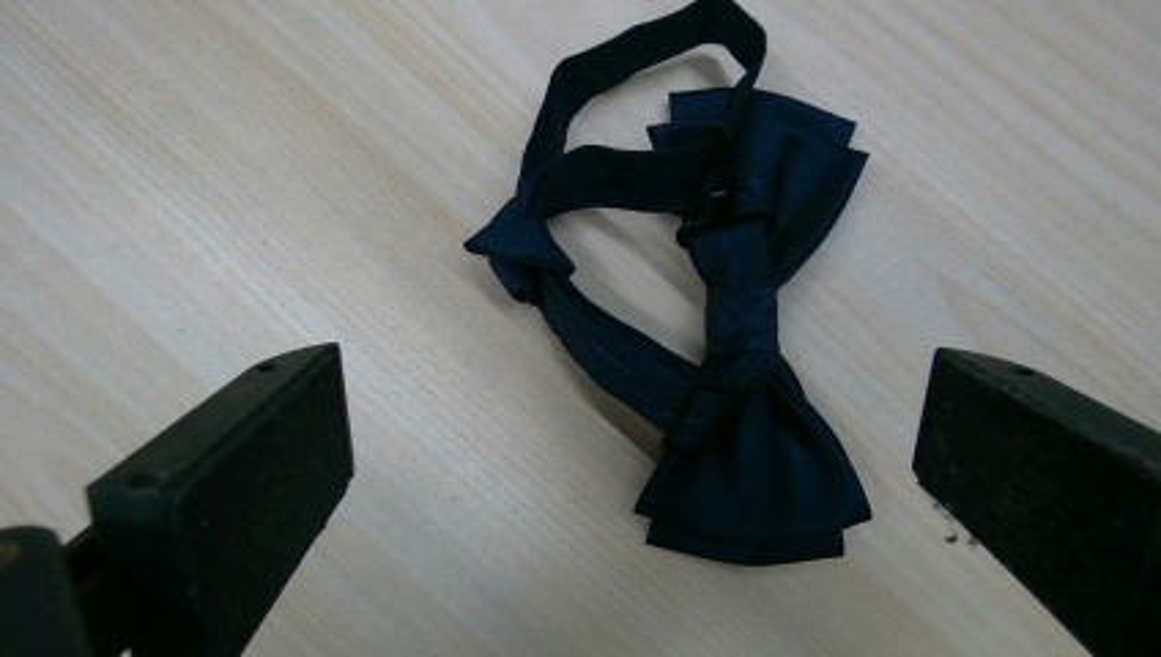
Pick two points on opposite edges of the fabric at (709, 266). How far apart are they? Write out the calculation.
True size: about 13.7 cm
Edge pixels: (578, 55), (865, 517)
Apparent size = sqrt((865 - 578)^2 + (517 - 55)^2) = 544 px
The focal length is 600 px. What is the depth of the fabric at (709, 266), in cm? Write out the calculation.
Distance = focal length * true size / apparent size = 600 * 13.7 / 544 = 15.1 cm
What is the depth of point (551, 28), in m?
0.161
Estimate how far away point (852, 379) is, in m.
0.155
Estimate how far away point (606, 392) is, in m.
0.157
